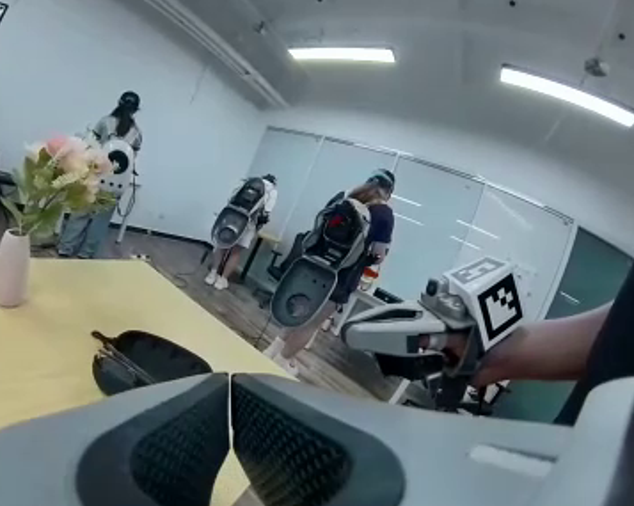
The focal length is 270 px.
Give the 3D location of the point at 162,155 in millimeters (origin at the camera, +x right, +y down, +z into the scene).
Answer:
(-1997, -1344, 3031)

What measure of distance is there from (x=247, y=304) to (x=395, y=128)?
9.673ft

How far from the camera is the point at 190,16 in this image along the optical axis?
2.17 meters

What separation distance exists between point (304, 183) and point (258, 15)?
7.394 feet

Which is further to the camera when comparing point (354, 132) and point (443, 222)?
point (354, 132)

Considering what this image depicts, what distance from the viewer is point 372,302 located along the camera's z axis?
7.916 feet

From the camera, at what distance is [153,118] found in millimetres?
2741

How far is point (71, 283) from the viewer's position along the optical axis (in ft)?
1.33

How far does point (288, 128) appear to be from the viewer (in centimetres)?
408.7

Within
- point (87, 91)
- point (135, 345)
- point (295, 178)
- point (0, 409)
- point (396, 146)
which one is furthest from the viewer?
point (295, 178)

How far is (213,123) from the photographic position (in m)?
3.56

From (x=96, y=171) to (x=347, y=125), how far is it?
392.2cm

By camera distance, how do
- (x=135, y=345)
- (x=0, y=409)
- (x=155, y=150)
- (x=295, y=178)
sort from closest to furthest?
(x=0, y=409)
(x=135, y=345)
(x=155, y=150)
(x=295, y=178)

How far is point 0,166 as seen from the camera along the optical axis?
53.33 inches

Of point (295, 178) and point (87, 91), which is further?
point (295, 178)

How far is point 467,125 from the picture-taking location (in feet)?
10.44

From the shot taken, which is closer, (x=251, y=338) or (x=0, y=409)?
(x=0, y=409)

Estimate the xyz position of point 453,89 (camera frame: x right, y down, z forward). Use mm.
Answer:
(1907, -2064, 3243)

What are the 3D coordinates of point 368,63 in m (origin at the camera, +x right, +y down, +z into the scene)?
(0.914, -2.755, 3.603)

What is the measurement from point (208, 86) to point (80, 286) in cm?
394.7

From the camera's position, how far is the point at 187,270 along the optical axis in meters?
2.85

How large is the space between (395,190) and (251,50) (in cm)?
283.1

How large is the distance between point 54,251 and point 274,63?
13.287 ft
